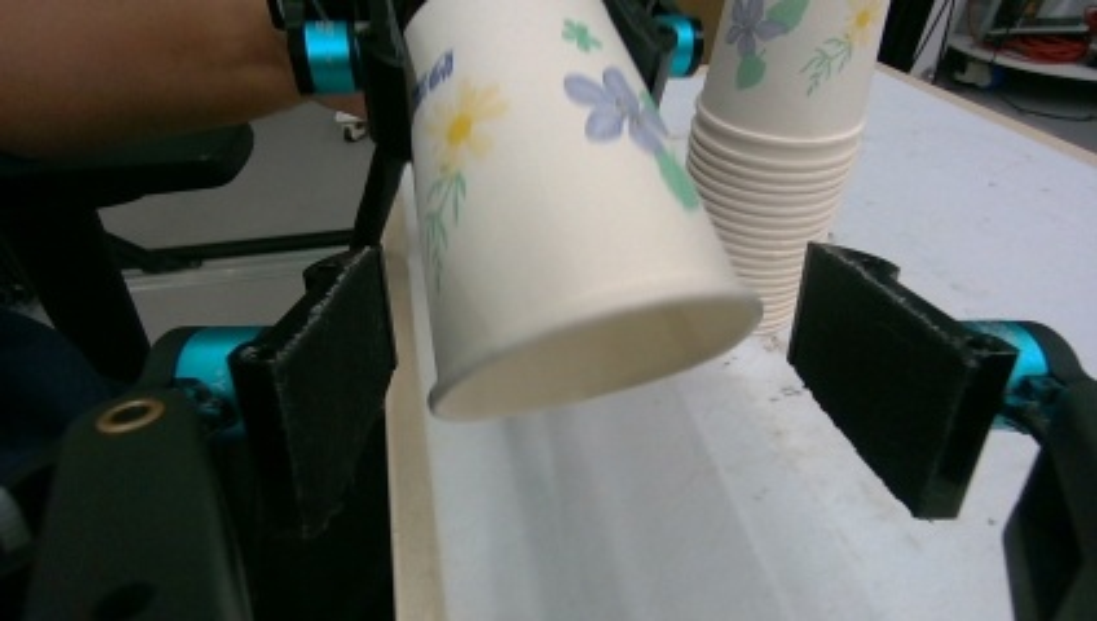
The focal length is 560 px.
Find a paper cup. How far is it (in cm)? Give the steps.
Position in the image: (792, 45)
Opposite edges: (710, 69), (873, 69)
Size in pixels = 873 - 710 = 163 px
Physical size ≈ 6.0 cm
Depth = focal length · physical size / size in pixels = 560 · 6.0 / 163 = 20.6 cm
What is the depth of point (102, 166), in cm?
36.2
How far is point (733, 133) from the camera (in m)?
0.231
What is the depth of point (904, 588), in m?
0.187
